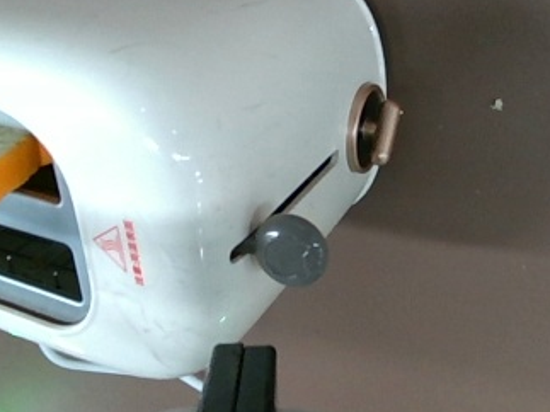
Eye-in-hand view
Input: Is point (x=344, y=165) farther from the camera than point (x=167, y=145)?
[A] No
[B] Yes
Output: [B]
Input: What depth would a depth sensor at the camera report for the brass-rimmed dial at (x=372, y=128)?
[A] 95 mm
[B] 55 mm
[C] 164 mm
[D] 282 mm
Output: [D]
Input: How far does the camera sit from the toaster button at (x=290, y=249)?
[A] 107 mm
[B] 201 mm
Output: [B]
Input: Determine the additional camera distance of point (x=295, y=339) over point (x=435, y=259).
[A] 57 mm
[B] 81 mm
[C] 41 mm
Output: [B]
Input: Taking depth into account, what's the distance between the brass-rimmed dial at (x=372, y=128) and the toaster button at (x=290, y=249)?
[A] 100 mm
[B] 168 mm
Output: [A]
